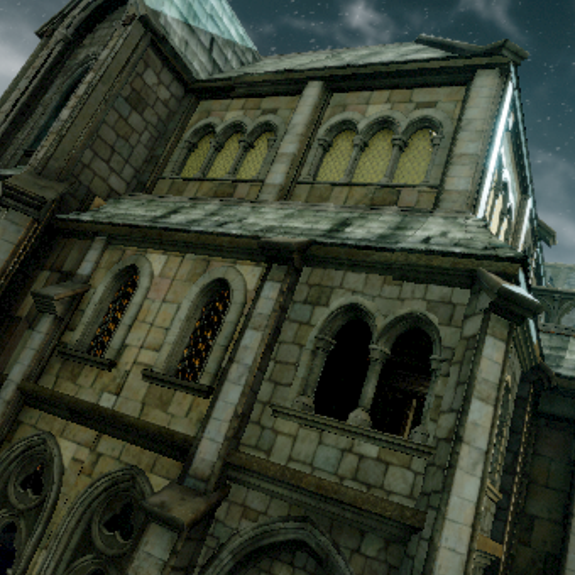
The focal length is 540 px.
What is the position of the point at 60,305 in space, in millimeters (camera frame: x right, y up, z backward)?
(-4407, -306, -11046)

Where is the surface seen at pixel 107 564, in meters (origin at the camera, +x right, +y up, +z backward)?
(-2.63, -4.07, -8.48)

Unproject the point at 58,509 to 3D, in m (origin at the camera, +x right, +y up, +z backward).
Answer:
(-3.65, -3.55, -9.26)

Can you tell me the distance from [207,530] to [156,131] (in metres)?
10.8

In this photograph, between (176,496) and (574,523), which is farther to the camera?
(574,523)

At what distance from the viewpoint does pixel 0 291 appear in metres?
11.6

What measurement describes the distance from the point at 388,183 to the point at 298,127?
3.00m

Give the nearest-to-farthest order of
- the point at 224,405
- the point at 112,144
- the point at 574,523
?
1. the point at 224,405
2. the point at 574,523
3. the point at 112,144

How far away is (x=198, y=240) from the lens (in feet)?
34.2

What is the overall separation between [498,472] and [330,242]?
499 centimetres

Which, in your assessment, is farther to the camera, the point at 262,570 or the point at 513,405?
the point at 513,405

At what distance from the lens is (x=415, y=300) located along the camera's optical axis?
8.01 m

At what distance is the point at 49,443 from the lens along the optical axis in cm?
991

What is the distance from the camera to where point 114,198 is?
13986 millimetres

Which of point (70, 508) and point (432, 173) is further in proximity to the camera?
point (432, 173)

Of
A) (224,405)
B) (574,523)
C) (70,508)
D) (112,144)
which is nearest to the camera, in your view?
(224,405)

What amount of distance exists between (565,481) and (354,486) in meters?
5.62

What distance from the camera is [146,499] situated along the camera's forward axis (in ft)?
25.5

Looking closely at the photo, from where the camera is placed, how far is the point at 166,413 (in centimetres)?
918

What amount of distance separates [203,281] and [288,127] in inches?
192

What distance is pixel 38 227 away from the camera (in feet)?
39.7

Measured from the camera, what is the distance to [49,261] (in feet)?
41.1

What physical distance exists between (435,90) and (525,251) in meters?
6.17
